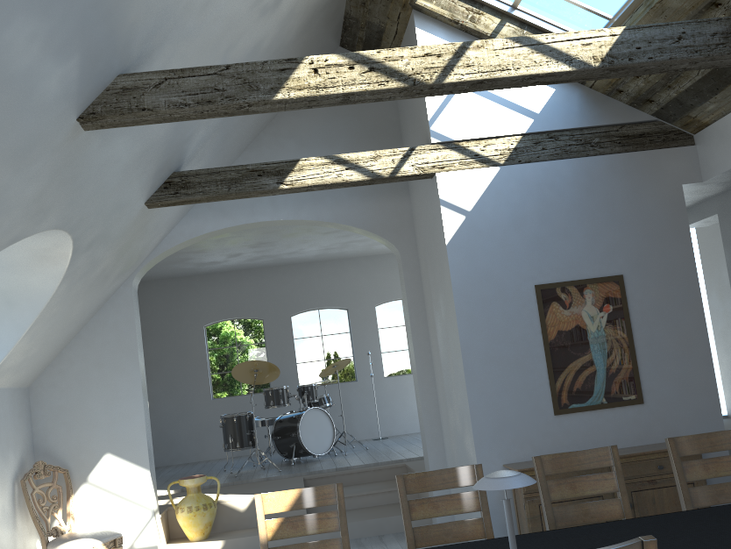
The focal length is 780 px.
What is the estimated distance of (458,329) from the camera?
6.20m

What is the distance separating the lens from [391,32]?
7.06m

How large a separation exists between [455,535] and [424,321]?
3.56 m

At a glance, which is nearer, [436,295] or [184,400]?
[436,295]

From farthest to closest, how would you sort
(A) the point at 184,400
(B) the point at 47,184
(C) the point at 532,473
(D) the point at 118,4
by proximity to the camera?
1. (A) the point at 184,400
2. (C) the point at 532,473
3. (B) the point at 47,184
4. (D) the point at 118,4

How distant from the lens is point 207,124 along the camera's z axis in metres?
6.05

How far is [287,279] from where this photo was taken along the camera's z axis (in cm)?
1258

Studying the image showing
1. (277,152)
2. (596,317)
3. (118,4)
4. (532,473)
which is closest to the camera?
(118,4)

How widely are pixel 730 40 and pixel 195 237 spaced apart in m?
4.75

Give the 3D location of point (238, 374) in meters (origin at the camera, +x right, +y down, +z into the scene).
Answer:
(-1.63, 1.29, 9.93)

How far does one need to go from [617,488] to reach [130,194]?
385 cm

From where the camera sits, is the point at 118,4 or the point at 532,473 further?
the point at 532,473

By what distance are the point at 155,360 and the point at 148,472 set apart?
5.36 meters

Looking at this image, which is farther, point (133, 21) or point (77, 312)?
point (77, 312)

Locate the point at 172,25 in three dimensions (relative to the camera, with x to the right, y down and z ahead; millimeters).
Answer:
(-1082, -1390, 4356)

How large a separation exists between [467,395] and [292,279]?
681cm

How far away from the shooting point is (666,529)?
331 centimetres

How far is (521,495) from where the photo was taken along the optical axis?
5.80 metres

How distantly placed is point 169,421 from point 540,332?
7585 mm

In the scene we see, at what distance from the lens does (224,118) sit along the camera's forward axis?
6.33m

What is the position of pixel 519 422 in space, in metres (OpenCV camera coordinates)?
(1.21, 1.17, 6.15)

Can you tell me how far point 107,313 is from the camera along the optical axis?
7198 mm

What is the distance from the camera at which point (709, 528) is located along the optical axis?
324 centimetres
